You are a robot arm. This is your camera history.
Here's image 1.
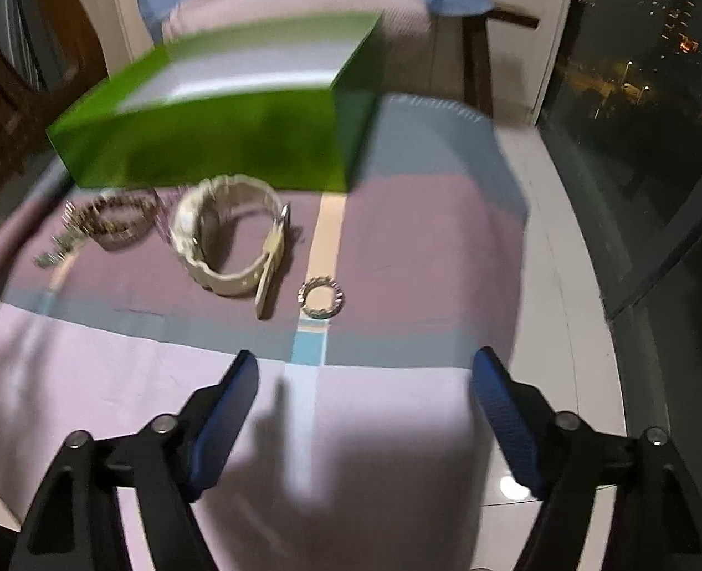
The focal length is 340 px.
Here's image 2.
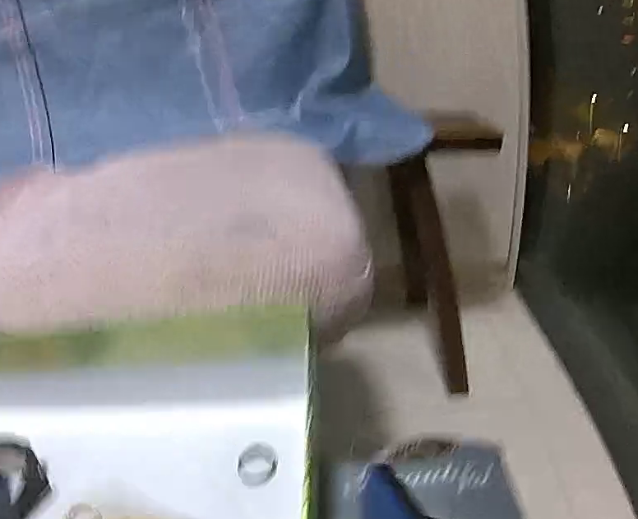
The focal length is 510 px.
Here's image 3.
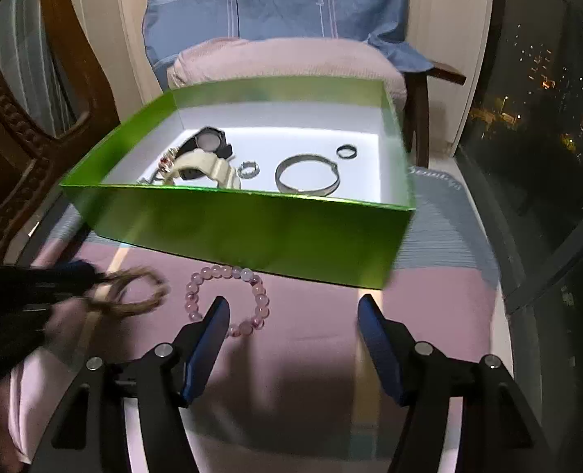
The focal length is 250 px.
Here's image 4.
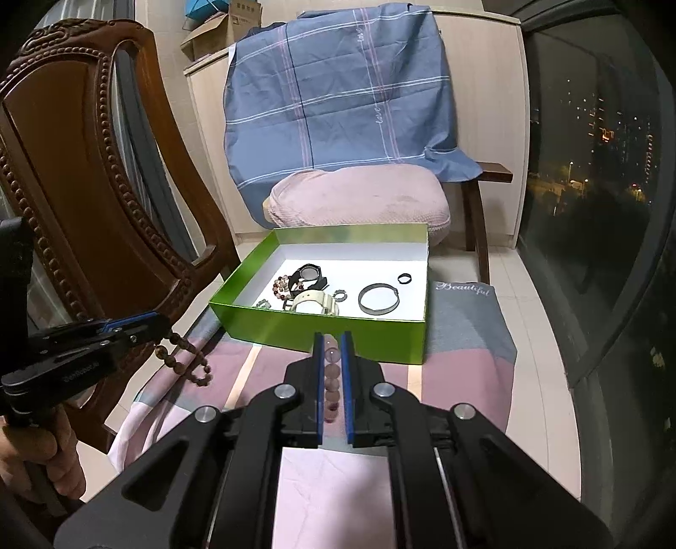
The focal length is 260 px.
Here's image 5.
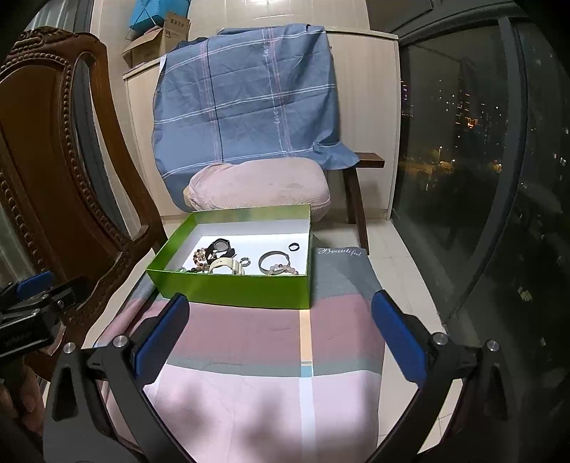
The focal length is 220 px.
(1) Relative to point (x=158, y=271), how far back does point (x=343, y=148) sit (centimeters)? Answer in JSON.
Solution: {"value_cm": 63.5}
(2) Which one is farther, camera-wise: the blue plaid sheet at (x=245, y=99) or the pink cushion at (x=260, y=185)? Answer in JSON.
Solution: {"value": "blue plaid sheet"}
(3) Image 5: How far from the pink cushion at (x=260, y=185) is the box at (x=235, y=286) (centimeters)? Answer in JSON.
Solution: {"value_cm": 31.5}
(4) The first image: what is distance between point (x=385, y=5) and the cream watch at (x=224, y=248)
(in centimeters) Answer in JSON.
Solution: {"value_cm": 32.7}
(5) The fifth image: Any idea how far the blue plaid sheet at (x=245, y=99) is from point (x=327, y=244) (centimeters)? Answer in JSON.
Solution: {"value_cm": 84.2}
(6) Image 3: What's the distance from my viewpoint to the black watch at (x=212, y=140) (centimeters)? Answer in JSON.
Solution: {"value_cm": 26.2}
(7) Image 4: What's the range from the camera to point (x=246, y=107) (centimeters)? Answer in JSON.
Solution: {"value_cm": 90.1}
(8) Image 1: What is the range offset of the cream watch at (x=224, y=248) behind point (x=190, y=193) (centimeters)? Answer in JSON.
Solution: {"value_cm": 3.0}
